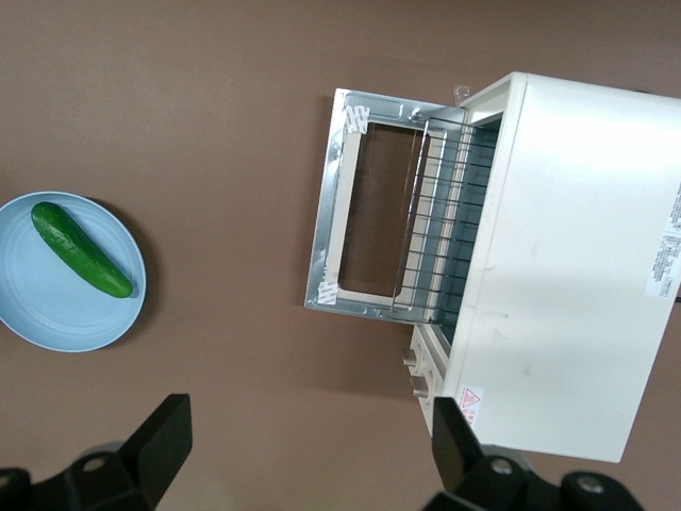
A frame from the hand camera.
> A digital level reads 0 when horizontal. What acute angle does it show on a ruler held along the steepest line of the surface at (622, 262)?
2 deg
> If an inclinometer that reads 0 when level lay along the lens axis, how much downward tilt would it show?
78 deg
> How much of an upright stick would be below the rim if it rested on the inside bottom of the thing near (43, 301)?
2 cm
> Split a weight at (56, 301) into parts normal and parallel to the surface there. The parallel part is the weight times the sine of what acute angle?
2 deg
